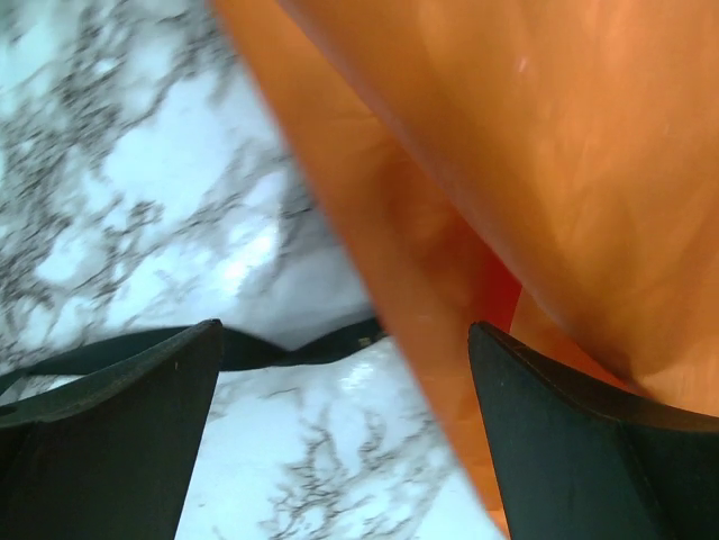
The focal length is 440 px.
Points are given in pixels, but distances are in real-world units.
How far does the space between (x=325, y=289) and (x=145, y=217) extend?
0.083 metres

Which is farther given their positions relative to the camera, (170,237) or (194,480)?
(194,480)

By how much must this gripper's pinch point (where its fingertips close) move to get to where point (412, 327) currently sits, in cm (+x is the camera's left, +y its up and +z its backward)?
(-2.8, -0.4, -3.9)

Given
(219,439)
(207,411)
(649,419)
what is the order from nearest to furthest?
(649,419), (207,411), (219,439)

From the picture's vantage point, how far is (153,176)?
0.183 m

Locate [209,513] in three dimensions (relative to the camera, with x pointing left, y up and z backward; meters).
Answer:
(0.083, -0.129, -0.237)

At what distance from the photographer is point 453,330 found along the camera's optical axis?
7.31 inches

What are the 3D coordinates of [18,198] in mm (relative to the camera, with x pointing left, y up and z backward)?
(149, 33, -188)

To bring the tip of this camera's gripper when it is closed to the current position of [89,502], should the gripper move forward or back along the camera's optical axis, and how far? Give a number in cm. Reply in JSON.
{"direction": "back", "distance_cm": 7.2}

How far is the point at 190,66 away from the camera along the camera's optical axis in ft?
0.555

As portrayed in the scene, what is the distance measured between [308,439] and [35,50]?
0.203 meters

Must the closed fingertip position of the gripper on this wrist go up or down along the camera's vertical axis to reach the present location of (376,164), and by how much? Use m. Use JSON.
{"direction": "up", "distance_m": 0.059}

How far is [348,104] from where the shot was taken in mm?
157

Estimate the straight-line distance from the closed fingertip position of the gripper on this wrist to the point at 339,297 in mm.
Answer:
47

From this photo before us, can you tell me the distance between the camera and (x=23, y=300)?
20.3 centimetres

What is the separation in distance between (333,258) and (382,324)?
3.7 centimetres

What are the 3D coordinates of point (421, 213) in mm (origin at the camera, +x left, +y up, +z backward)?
(-22, 23, -167)

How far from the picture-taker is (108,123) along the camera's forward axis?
17.7 cm

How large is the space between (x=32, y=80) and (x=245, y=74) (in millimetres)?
86

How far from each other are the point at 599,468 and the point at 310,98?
14.3 centimetres

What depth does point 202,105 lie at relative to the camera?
0.569ft

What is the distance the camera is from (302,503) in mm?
232

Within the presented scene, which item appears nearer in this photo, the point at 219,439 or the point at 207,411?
the point at 207,411

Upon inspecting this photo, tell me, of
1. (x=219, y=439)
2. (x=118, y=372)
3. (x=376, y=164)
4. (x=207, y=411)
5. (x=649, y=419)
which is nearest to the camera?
(x=649, y=419)

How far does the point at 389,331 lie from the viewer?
0.643ft

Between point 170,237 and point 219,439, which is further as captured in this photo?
point 219,439

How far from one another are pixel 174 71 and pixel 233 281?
0.287ft
